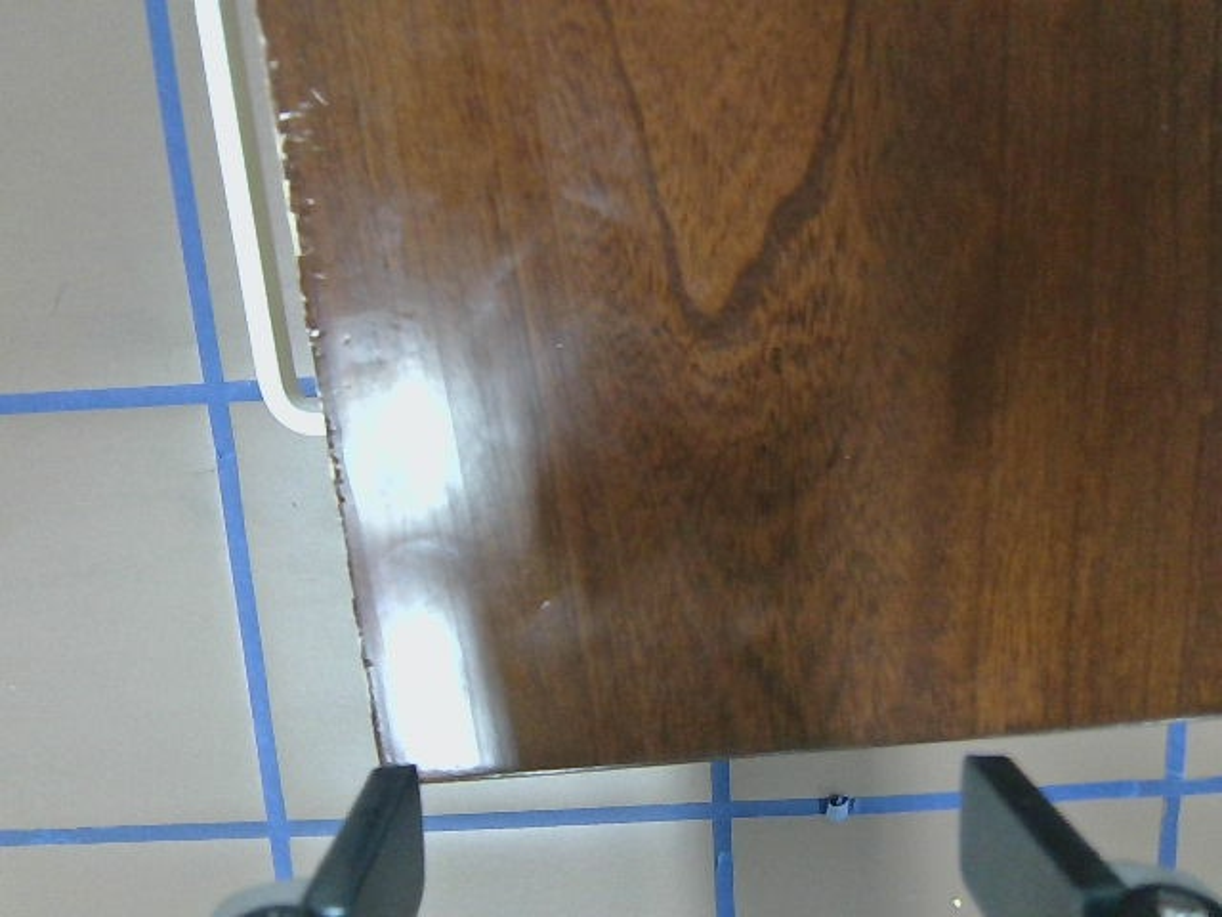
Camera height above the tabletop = 0.221 m
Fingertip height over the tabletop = 0.075 m
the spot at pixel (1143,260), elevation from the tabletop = 0.000 m
